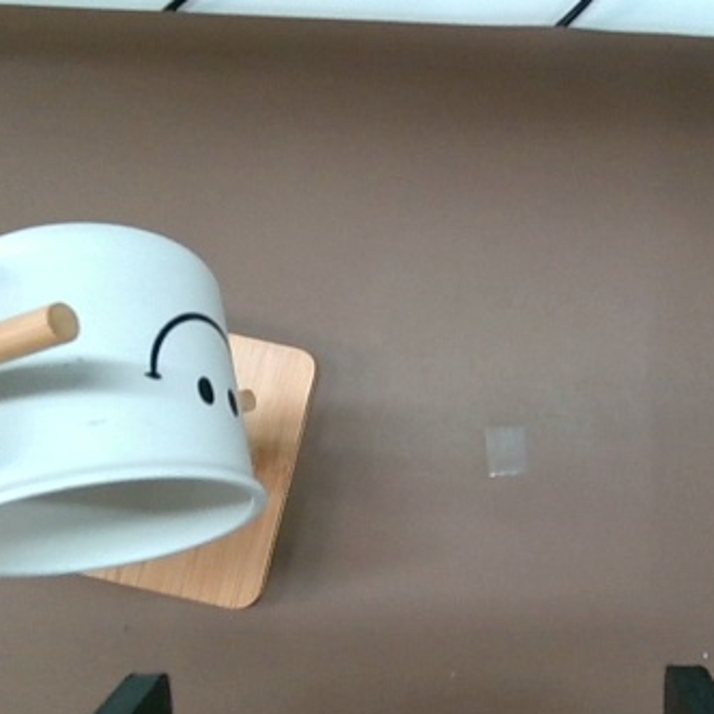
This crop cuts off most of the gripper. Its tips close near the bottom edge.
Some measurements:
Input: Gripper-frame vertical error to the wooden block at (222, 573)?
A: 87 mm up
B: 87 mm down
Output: B
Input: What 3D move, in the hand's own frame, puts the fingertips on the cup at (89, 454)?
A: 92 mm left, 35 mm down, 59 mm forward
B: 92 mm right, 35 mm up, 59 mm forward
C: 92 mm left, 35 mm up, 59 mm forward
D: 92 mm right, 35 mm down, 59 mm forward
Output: C
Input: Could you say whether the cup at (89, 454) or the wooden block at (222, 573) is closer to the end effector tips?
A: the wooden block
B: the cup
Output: B
